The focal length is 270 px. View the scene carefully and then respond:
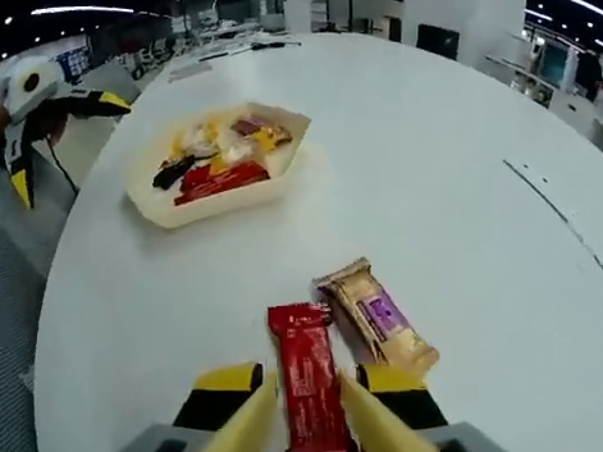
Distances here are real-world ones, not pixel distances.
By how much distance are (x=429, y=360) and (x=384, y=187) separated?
0.162 meters

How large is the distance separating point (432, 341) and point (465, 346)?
0.078 ft

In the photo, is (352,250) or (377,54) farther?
(377,54)

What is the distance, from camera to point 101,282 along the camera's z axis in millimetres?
188

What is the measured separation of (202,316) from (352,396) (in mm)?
118

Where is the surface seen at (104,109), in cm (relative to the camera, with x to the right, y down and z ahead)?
(-24.9, -15.2, 25.0)

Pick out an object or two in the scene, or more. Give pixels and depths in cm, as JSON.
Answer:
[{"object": "red snack bar", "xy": [310, 379], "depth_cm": 11.9}, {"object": "shallow hexagonal tray", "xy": [222, 201], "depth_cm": 20.7}, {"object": "white counter", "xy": [484, 283], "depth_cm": 16.3}, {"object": "purple label", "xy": [378, 316], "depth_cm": 13.9}]

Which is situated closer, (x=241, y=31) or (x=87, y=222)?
(x=87, y=222)

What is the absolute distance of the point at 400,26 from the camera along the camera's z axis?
2540 millimetres

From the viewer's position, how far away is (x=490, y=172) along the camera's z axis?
261mm

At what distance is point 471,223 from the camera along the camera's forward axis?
0.674ft

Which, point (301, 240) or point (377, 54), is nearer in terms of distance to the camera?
point (301, 240)

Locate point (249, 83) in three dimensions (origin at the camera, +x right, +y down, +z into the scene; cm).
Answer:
(-11.6, -31.3, 52.6)

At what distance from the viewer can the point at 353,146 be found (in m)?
0.298

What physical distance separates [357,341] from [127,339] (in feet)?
0.524

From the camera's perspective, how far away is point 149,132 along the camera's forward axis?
0.400 m

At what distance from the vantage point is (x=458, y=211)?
216 mm

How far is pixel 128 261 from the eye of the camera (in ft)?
0.662
